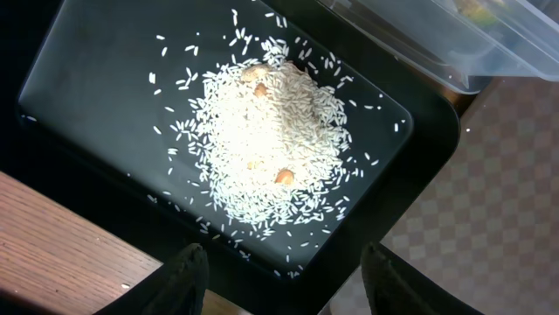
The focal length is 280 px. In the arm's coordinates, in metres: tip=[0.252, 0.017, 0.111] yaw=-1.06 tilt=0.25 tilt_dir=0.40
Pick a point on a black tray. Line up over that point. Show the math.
Black tray: pixel (92, 188)
Going straight down, the gripper lands at: (276, 172)
Offset right in the picture ≈ -0.131 m
Offset up in the picture ≈ -0.011 m
Picture right, in the arm's axes = (cos(yaw), sin(yaw)) = (cos(-1.06), sin(-1.06)) = (0.489, -0.872)
Picture up, in the arm's axes = (-sin(yaw), cos(yaw)) = (0.872, 0.489)
Move = offset right × picture right + offset up × picture up = -0.131 × (0.489, -0.872) + (-0.011) × (0.872, 0.489) = (-0.074, 0.109) m
New position = tip + move = (0.252, 0.017) + (-0.074, 0.109) = (0.178, 0.126) m
Length of the move = √((-0.074)² + 0.109²) = 0.132 m
Lined up to begin with (within 0.02 m)? 0.132 ≥ 0.02, so no
